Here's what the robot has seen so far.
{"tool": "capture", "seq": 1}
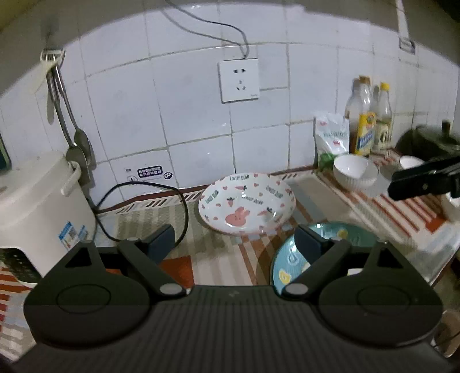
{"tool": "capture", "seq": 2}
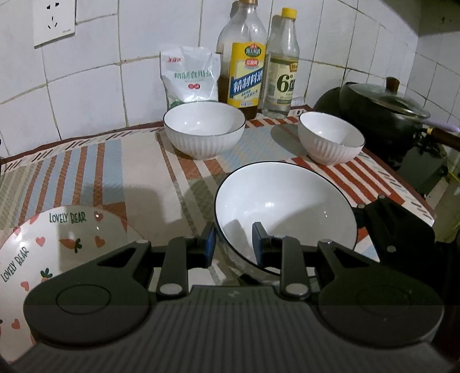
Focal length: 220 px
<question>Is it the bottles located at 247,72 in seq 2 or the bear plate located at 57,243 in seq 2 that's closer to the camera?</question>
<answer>the bear plate</answer>
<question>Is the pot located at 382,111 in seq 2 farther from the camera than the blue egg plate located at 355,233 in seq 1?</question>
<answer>yes</answer>
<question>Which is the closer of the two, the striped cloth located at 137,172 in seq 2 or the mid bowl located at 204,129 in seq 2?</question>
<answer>the striped cloth</answer>
